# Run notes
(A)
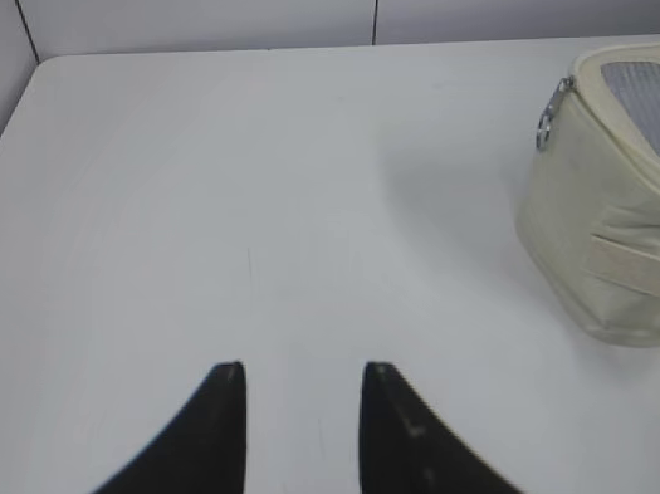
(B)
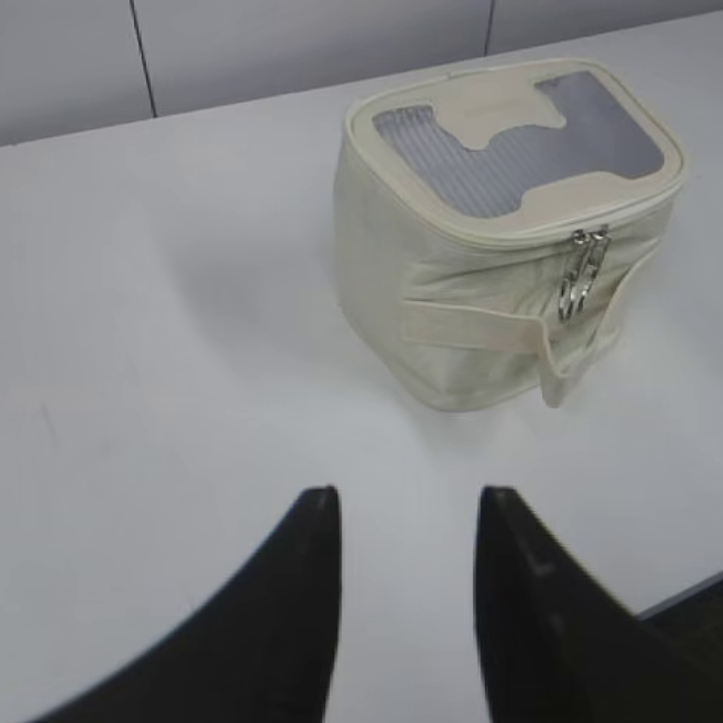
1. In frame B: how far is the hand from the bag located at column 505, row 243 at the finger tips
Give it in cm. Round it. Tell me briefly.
26cm.
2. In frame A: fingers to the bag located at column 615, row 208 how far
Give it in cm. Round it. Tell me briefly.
Distance is 29cm.
